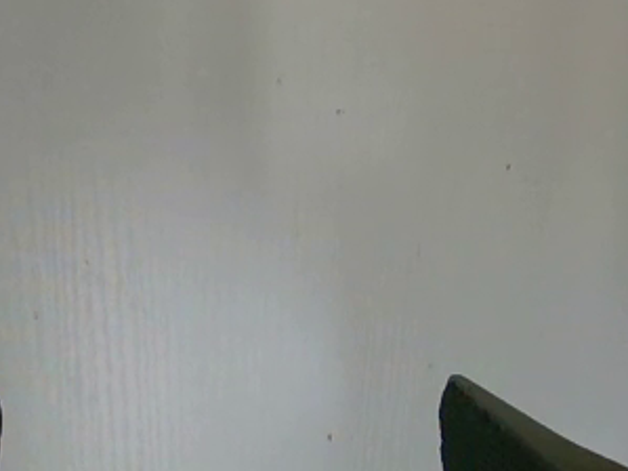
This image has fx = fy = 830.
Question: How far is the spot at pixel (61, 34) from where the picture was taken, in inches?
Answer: Its depth is about 11 inches.

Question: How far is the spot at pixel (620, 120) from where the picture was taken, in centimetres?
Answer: About 41 centimetres from the camera.

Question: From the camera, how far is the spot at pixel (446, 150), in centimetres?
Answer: Looks like 36 centimetres.

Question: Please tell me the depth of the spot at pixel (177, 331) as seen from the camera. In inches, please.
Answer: Estimated at 12 inches.

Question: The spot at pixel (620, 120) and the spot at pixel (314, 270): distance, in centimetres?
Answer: The distance is about 18 centimetres.

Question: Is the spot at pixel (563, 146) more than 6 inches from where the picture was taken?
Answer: yes

